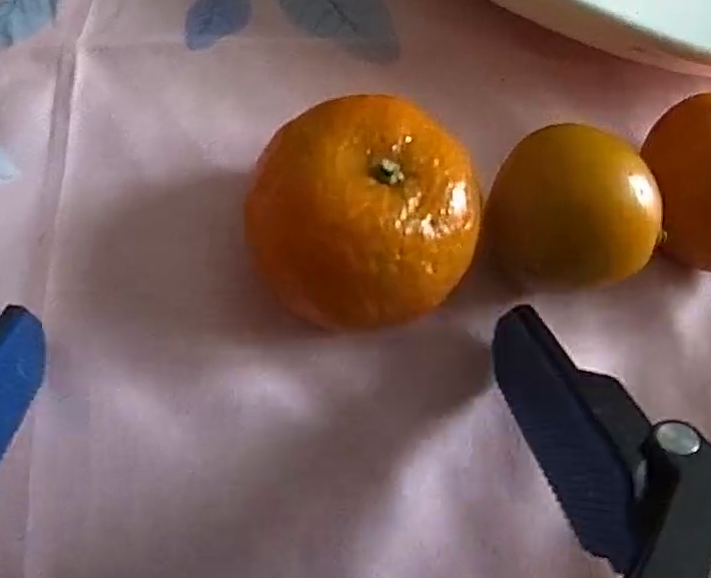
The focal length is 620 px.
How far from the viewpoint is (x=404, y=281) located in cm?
10.5

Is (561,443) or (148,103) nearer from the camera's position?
(561,443)

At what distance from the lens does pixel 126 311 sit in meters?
0.120

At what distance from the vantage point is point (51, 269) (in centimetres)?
11.9

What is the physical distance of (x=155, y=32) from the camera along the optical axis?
14.2cm

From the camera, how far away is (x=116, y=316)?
11.9cm

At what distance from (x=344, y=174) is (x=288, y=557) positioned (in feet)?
0.236

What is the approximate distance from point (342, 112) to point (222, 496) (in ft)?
0.248

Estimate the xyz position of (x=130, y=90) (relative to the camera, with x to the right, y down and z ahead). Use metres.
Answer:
(-0.054, -0.047, 0.136)

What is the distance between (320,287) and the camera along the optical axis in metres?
0.106

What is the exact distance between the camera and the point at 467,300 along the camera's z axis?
5.17 inches

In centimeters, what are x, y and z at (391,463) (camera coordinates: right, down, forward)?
(0.8, 3.5, 11.9)

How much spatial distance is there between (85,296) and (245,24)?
0.266ft

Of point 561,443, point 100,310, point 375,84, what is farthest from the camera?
point 375,84

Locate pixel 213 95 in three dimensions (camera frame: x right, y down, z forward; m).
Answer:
(-0.034, -0.046, 0.139)

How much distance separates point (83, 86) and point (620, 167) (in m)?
0.124

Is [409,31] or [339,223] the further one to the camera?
[409,31]

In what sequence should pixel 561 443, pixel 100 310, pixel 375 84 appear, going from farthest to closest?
pixel 375 84, pixel 100 310, pixel 561 443

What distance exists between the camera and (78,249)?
0.122 m

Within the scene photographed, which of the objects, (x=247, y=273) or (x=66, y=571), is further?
(x=247, y=273)

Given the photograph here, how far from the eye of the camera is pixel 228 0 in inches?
5.86

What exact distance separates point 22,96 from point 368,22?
0.093 meters

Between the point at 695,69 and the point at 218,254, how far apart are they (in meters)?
0.127
